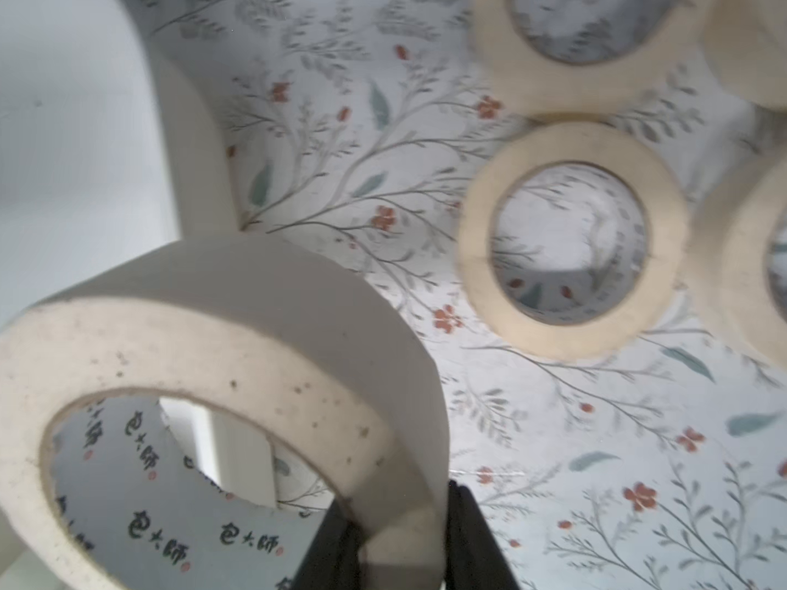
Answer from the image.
What width must the gripper clear to close on the cream-beige masking-tape roll at 590,144? Tell me briefly.
113 mm or so.

What's the camera depth reading for the cream-beige masking-tape roll at 590,144? Tell me briefly.
The camera is 189 mm from the cream-beige masking-tape roll at 590,144.

